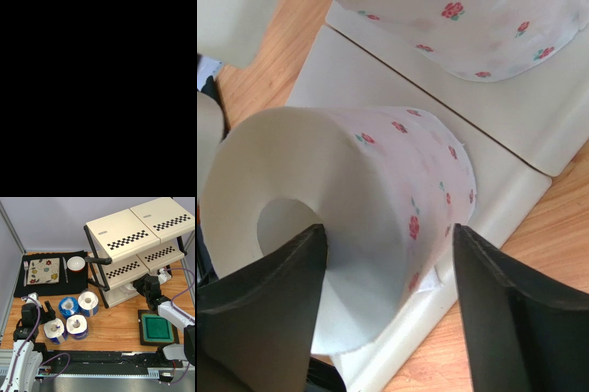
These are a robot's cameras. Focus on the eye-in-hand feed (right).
Operator: Give me the range from the camera to the white roll @ x=373, y=163. No need to be exact.
Robot: around 0.13 m
